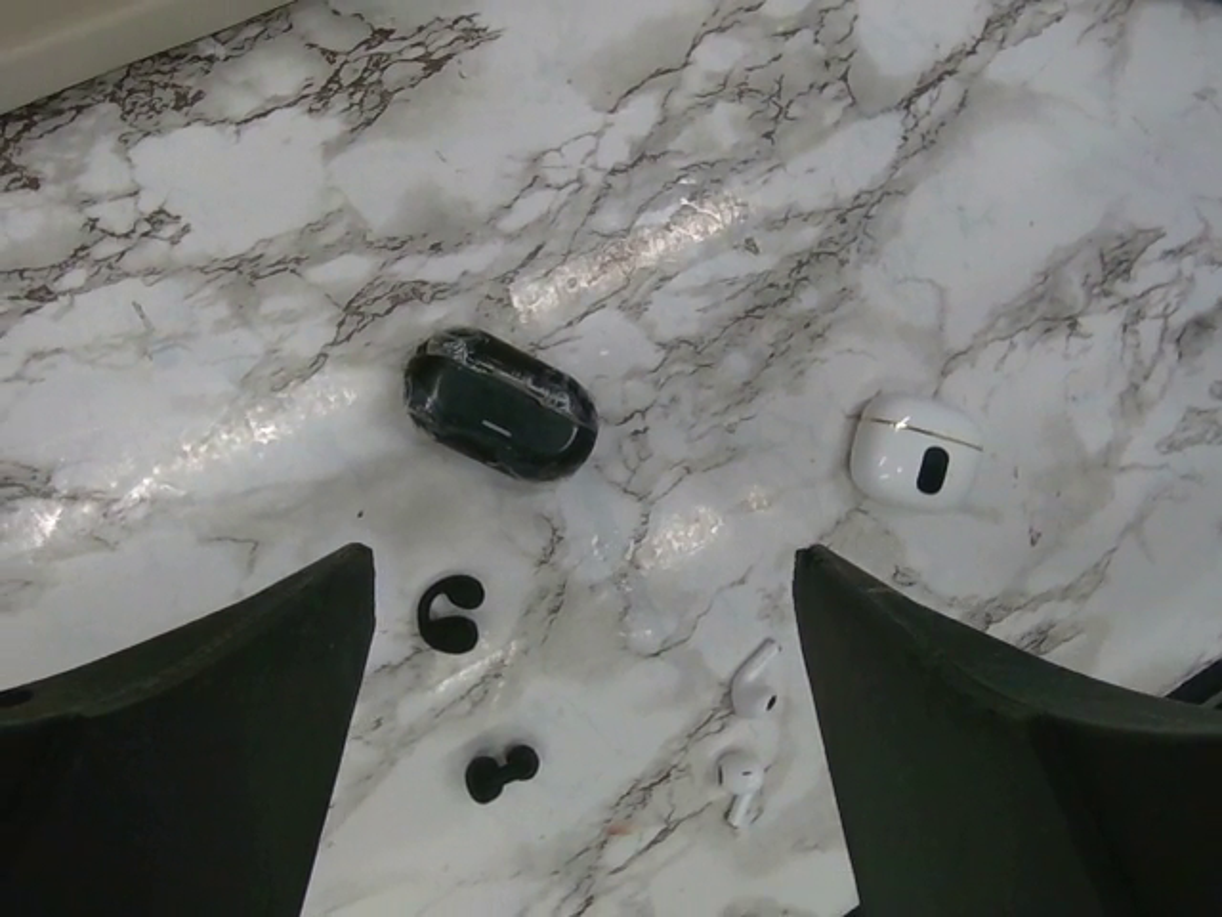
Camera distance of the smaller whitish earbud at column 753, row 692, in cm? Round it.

I'd estimate 29 centimeters.

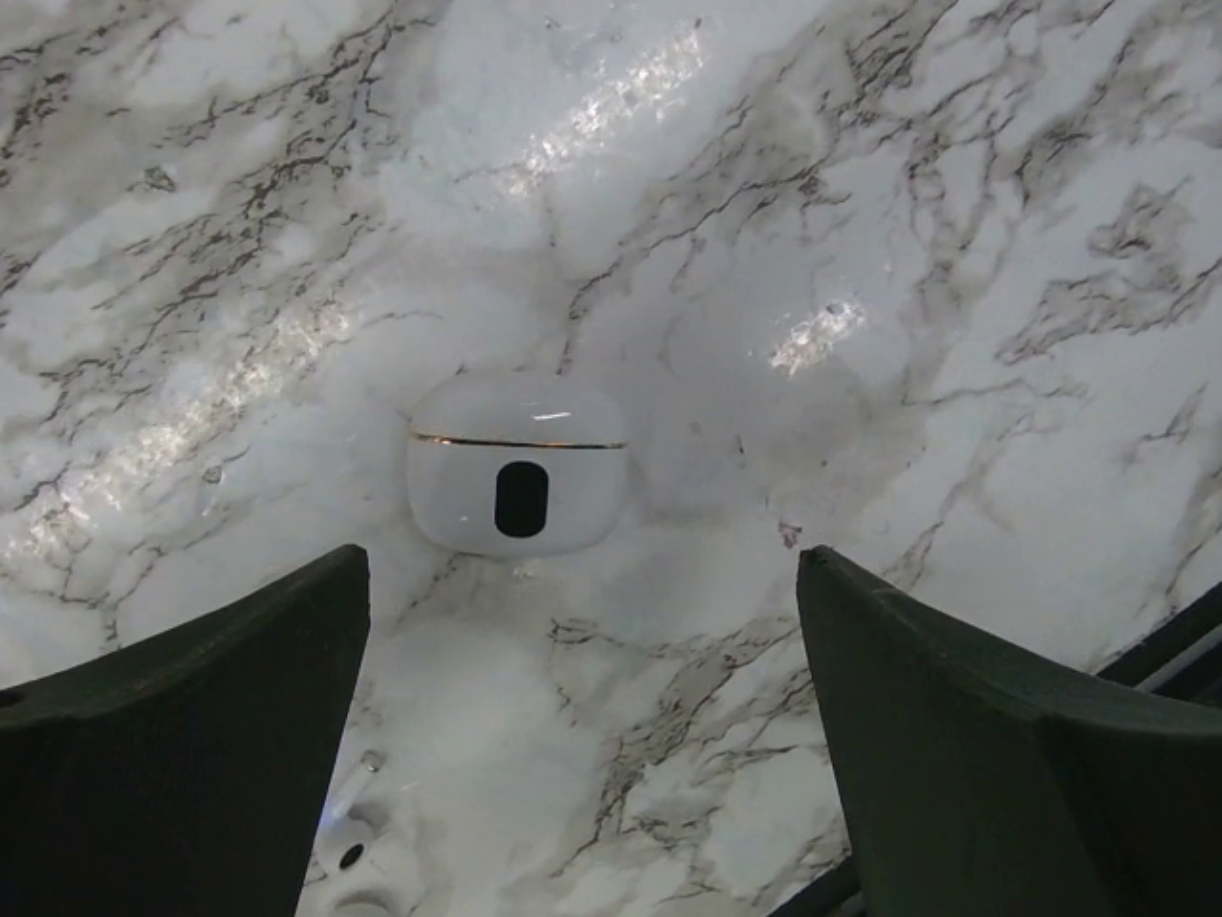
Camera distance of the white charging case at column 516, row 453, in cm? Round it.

I'd estimate 17 centimeters.

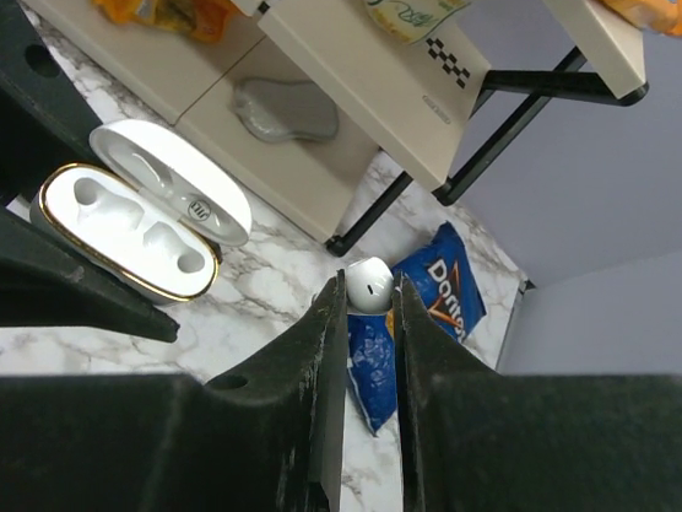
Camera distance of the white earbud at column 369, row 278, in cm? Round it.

I'd estimate 14 centimeters.

